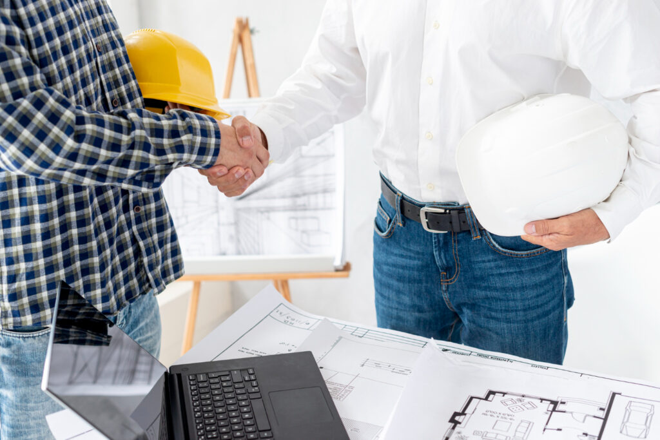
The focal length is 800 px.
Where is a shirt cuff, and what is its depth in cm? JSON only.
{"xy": [619, 210], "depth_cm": 129.2}
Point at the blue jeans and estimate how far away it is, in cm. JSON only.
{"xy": [470, 286], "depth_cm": 146.1}
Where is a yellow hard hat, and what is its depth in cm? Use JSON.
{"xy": [172, 71], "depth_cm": 144.9}
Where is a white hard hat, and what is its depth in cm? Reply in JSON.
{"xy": [541, 161], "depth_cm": 124.0}
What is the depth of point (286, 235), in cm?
246.1
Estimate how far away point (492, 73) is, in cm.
136.6
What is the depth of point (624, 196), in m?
1.297
